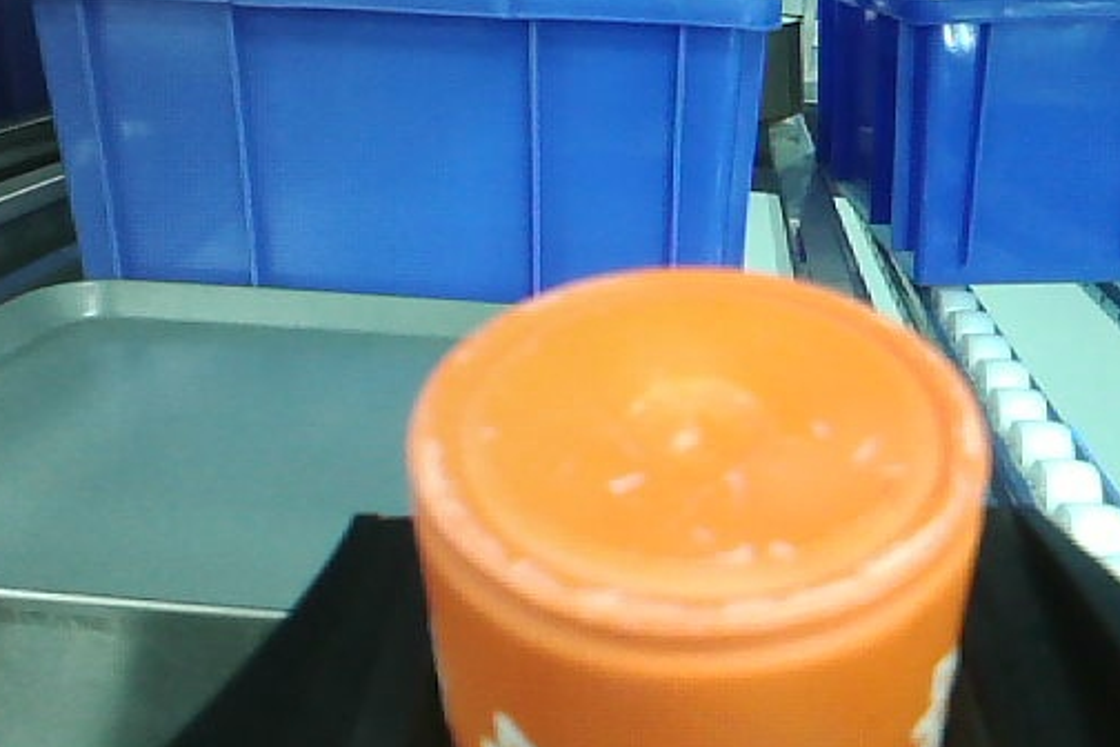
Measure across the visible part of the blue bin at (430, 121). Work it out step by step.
Real size: about 32.5 cm
Edges: (54, 103), (753, 137)
Size in the image = sqrt((753 - 54)^2 + (137 - 103)^2) = 700 px
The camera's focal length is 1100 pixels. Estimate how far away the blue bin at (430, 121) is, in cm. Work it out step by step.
Distance = focal length * real size / size in the image = 1100 * 32.5 / 700 = 51.1 cm
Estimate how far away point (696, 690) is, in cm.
7.1
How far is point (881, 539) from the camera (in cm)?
7.5
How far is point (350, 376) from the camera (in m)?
0.476
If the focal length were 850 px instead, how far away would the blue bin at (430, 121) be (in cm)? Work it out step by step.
Distance = focal length * real size / size in the image = 850 * 32.5 / 700 = 39.5 cm
